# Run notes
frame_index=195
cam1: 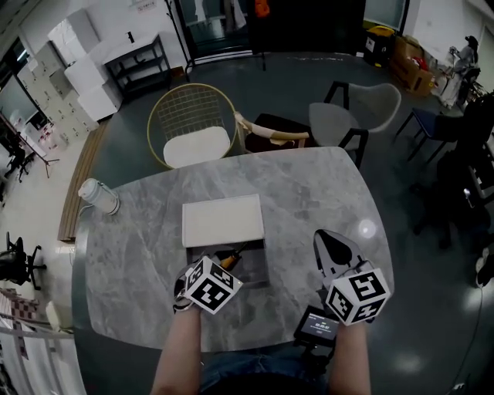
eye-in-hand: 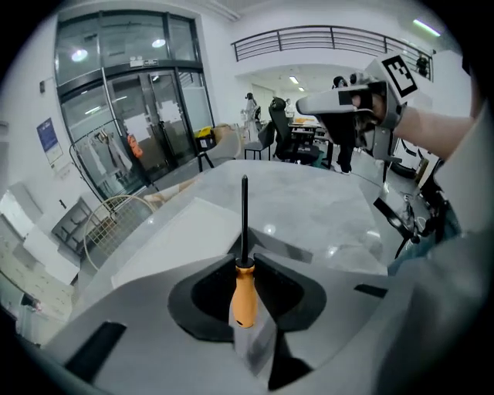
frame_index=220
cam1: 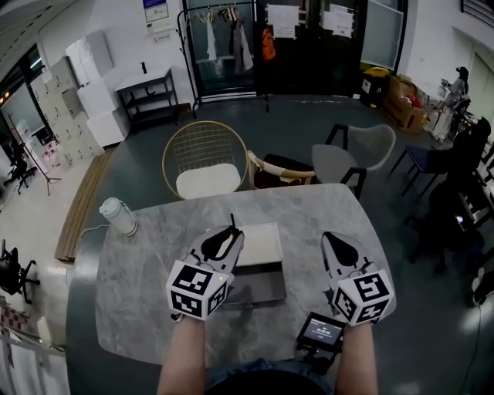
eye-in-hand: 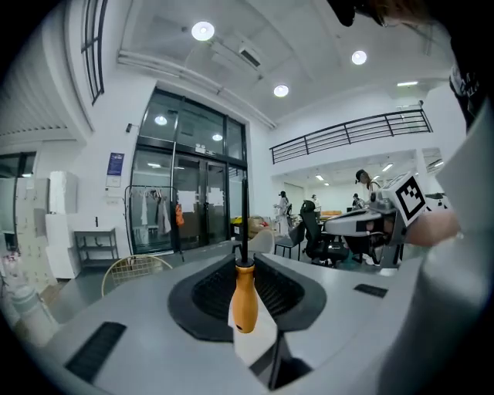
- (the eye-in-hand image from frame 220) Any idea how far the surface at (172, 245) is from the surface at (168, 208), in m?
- Close to 0.92 meters.
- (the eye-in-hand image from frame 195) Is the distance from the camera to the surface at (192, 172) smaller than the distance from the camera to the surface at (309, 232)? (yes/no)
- no
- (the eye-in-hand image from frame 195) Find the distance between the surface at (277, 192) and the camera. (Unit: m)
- Roughly 0.34 meters from the viewpoint.
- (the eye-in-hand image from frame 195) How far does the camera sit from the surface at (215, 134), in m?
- 3.21 meters, roughly.
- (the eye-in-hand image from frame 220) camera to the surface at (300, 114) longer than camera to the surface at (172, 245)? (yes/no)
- yes
